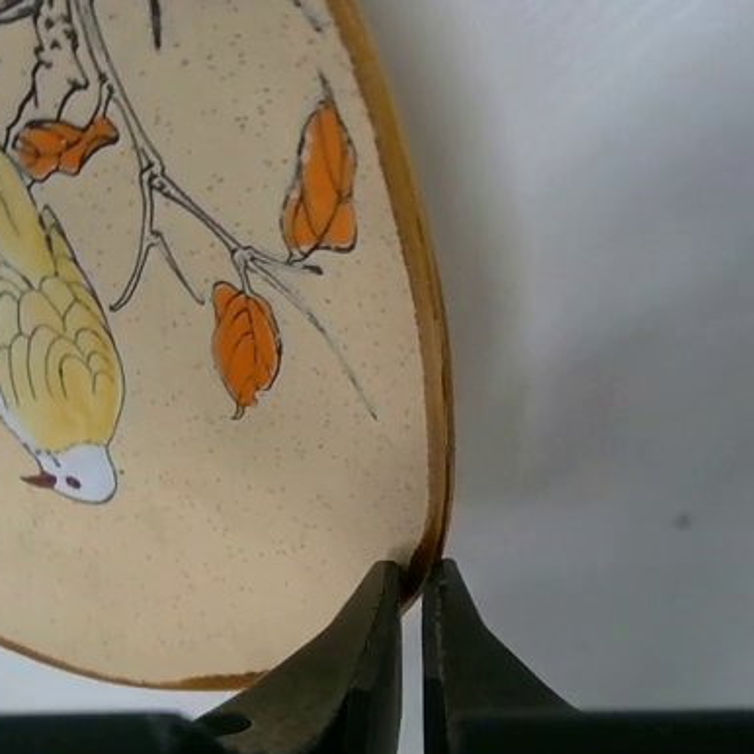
- if the hand moves 50 mm straight ahead, does it still fall short of the tan bird-patterned plate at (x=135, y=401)
Return a boolean.
= false
- Should the hand be moved left or right to match up with the tan bird-patterned plate?
= left
